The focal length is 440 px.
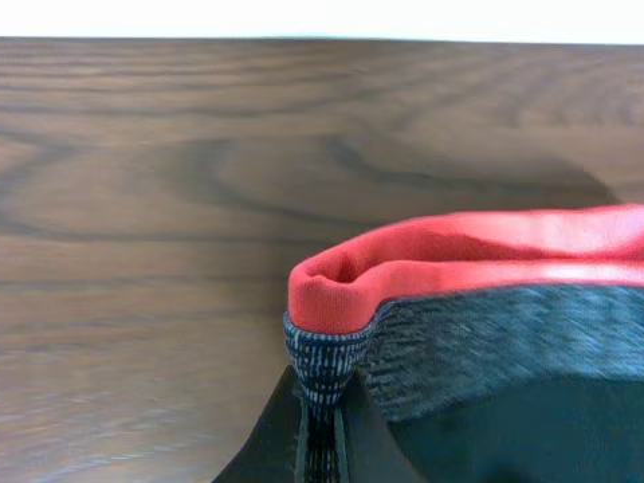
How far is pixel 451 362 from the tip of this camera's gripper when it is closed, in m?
0.125

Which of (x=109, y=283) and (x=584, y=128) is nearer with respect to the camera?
(x=109, y=283)

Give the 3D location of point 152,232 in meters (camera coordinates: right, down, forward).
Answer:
(-0.082, -0.004, 0.209)

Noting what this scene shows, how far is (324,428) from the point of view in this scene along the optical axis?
0.259 feet

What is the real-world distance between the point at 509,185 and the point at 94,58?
240mm

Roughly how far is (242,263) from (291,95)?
0.100 meters

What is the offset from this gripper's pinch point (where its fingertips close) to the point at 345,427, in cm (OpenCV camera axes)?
(0.4, -0.5, -2.6)

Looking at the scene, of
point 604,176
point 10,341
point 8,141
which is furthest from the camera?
point 604,176

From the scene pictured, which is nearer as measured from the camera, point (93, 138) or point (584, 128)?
point (93, 138)

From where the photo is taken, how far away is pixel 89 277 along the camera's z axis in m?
0.199

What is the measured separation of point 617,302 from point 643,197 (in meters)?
0.105

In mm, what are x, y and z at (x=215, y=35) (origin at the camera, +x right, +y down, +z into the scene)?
(-60, -116, 244)

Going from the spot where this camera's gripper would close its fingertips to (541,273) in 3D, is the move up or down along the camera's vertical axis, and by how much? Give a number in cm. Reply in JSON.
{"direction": "up", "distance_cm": 2.0}

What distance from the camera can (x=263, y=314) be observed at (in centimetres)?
20.9

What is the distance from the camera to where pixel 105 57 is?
0.749 ft

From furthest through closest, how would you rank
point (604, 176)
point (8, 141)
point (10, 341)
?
point (604, 176) → point (8, 141) → point (10, 341)

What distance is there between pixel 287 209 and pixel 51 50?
0.486ft

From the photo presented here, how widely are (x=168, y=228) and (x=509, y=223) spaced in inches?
6.44

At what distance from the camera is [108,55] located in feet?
0.751

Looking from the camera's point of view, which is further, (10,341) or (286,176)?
(286,176)

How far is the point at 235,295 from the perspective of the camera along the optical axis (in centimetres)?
20.9

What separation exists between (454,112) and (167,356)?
0.209 m

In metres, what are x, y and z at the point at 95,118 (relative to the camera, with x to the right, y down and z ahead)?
(-0.114, -0.062, 0.219)

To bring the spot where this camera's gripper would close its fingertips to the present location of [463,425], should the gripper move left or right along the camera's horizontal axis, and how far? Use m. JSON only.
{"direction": "right", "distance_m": 0.065}

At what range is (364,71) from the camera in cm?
25.7

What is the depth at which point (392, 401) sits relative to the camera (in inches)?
7.83

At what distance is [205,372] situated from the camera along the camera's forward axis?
19.8 centimetres
